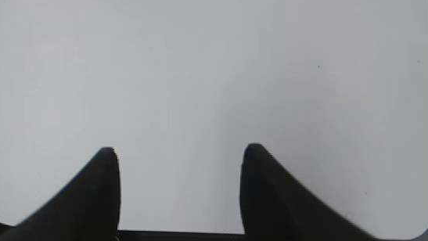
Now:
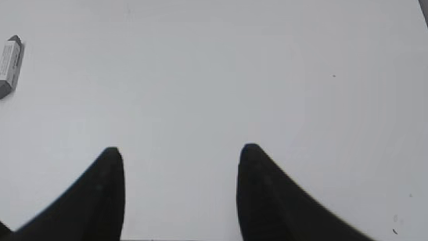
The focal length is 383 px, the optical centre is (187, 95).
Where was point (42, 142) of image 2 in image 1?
[12, 132]
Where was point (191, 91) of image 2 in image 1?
[167, 82]
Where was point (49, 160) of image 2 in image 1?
[21, 152]
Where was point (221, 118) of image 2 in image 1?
[195, 114]
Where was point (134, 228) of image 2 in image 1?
hidden
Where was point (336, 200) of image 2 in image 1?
hidden
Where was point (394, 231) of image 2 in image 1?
hidden
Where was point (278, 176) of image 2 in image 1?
on the gripper
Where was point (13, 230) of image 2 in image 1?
out of view
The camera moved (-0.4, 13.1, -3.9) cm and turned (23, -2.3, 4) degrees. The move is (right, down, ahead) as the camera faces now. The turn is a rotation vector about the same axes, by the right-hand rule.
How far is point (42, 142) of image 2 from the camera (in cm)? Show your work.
Same point in image 1: (12, 132)
Lens distortion: small
Corrected for the turn = (12, 132) rotated by (-23, 2.3, -4) degrees = (17, 315)
Disparity in y = 315 - 142 = 173 px
Pixels from centre = 315 - 95 = 220 px
Depth = (focal length * move down - pixels from centre * move ahead) / disparity = (383 * 13.1 - 220 * (-3.9)) / 173 = (5017.3 - (-858)) / 173 = 5875.3 / 173 = 34.0 cm
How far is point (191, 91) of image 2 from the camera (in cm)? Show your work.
Same point in image 1: (167, 82)
Lens distortion: small
Corrected for the turn = (167, 82) rotated by (-23, 2.3, -4) degrees = (186, 243)
Disparity in y = 243 - 91 = 152 px
Pixels from centre = 243 - 95 = 148 px
Depth = (focal length * move down - pixels from centre * move ahead) / disparity = (383 * 13.1 - 148 * (-3.9)) / 152 = (5017.3 - (-577.2)) / 152 = 5594.5 / 152 = 36.8 cm
